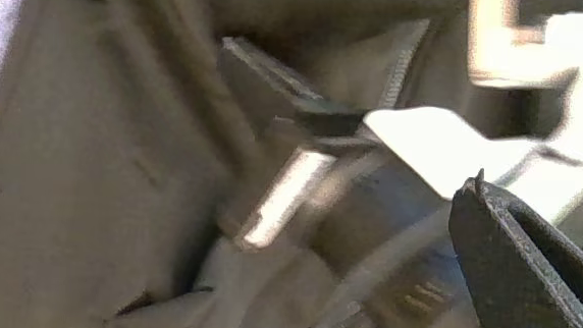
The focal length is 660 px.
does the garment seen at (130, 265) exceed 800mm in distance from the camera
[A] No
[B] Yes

[A] No

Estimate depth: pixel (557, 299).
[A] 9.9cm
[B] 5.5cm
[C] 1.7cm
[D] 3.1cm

[A] 9.9cm

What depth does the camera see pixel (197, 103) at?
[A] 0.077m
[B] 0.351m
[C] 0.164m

[B] 0.351m

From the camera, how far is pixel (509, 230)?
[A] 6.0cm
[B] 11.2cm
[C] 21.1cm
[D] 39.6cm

[B] 11.2cm

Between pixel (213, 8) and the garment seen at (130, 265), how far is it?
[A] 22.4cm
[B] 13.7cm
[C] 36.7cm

[B] 13.7cm

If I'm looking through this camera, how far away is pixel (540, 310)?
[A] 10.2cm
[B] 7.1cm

[A] 10.2cm

